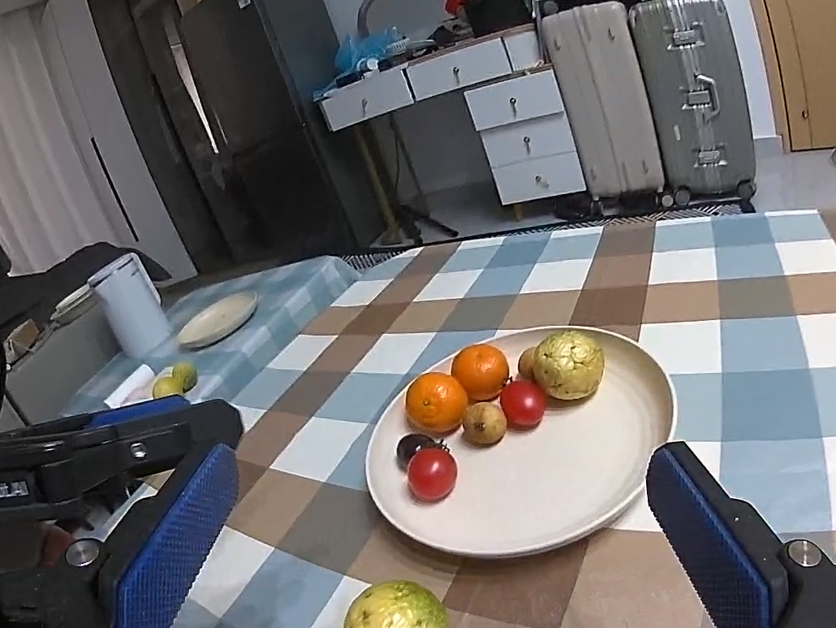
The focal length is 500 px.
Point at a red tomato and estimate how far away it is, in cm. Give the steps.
Pixel: (430, 475)
Endpoints: (407, 474), (456, 474)
Size in pixels = 456 - 407 = 49 px
True size: about 3.0 cm
Distance = focal length * true size / size in pixels = 500 * 3.0 / 49 = 30.6 cm
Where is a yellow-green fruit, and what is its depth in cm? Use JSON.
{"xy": [394, 625], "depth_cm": 18.1}
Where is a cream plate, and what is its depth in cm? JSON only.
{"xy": [223, 317], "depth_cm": 99.2}
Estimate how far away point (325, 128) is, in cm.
215.0
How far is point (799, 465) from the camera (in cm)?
21.6
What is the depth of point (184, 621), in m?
0.252
